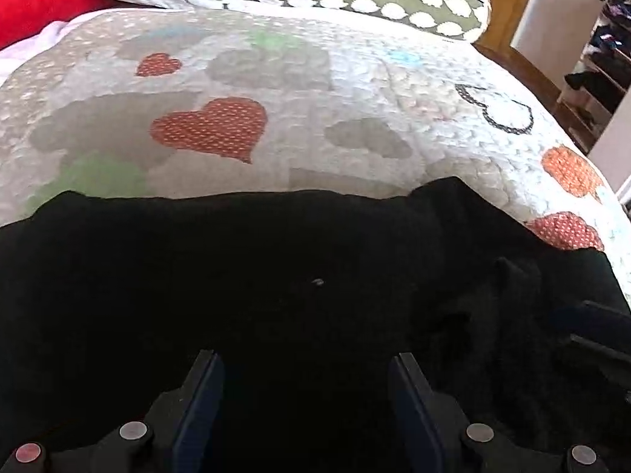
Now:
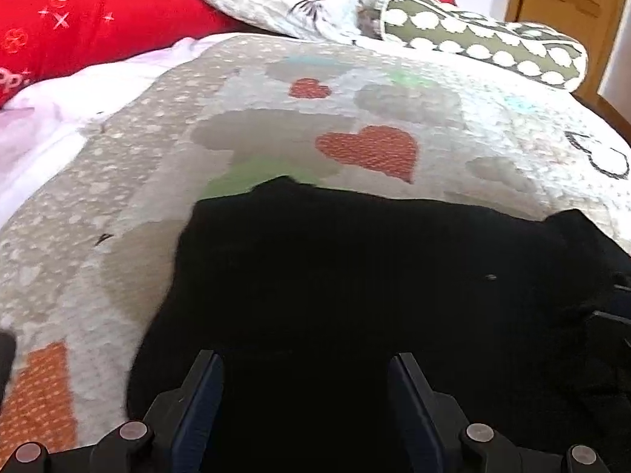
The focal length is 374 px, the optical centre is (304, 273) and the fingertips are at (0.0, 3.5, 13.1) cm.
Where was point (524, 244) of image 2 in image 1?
[369, 232]
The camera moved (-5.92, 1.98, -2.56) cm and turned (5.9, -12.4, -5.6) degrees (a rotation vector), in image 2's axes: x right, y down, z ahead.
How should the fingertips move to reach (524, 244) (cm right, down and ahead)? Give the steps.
Same point in image 1: (369, 232)
Lens distortion: too large to triangulate
Depth ~ 19.4 cm
Right of the camera ~ 13.1 cm
Down from the camera ~ -1.7 cm
Offset = (right, down, depth) - fingertips = (13.1, -1.7, 19.4) - (0.0, 3.5, 13.1) = (13.1, -5.2, 6.3) cm
Between the fingers? no
